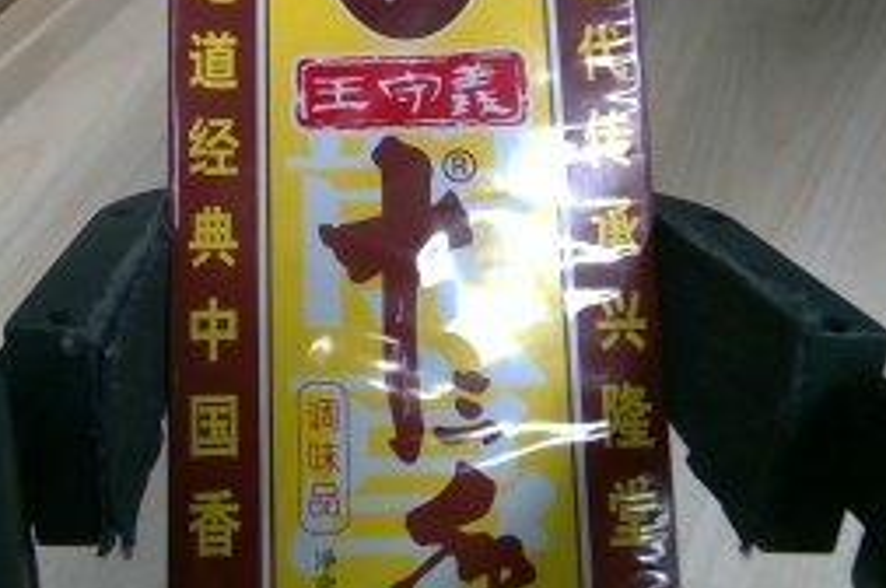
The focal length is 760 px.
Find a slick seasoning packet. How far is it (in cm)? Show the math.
Pixel: (418, 411)
Endpoints: (173, 196), (649, 196)
Size in pixels = 649 - 173 = 476 px
Actual size ≈ 5.1 cm
Depth = focal length × actual size / size in pixels = 760 × 5.1 / 476 = 8.1 cm
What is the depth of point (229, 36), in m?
0.086
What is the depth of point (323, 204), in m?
0.082
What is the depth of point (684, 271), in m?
0.078
